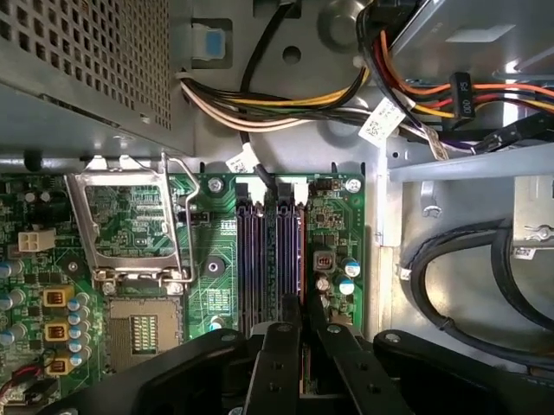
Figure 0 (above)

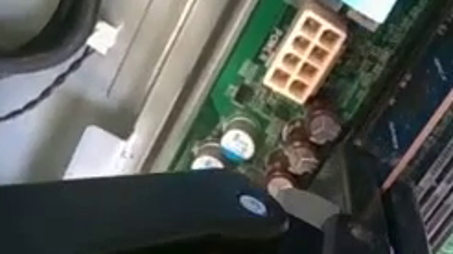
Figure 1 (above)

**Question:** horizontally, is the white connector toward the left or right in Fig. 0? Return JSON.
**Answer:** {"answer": "left"}

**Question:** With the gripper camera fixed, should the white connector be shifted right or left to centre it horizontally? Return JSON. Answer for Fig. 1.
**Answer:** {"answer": "left"}

